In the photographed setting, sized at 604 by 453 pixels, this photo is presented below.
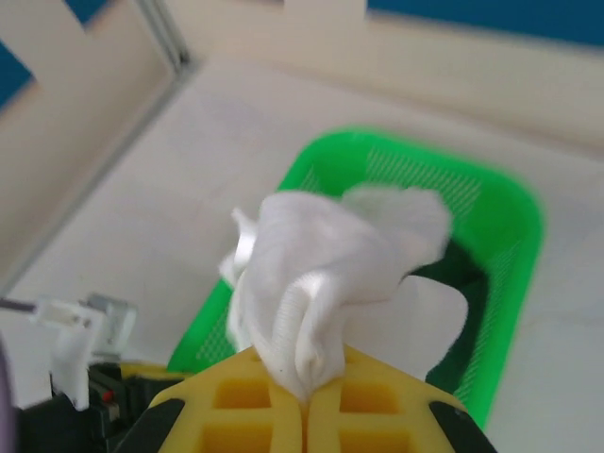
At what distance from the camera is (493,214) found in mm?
395

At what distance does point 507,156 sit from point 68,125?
67.6 cm

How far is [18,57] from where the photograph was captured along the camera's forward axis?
511 mm

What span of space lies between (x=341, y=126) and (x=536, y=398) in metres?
0.427

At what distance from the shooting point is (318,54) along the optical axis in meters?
0.580

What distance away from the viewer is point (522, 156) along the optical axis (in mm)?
503

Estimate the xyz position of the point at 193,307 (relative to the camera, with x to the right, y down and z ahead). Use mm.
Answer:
(-137, 104, 477)

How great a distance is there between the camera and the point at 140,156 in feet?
2.021

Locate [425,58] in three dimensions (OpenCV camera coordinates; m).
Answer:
(0.169, -0.226, 0.498)

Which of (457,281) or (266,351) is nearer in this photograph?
(266,351)

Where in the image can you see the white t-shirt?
[321, 255]

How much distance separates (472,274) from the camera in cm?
42.2

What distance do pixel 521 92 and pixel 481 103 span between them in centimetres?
5.1

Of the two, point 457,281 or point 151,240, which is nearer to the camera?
point 457,281

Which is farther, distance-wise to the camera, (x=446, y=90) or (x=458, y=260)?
(x=446, y=90)

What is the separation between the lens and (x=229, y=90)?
2.154 ft

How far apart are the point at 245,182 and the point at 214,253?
11.9 centimetres

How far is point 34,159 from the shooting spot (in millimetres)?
573
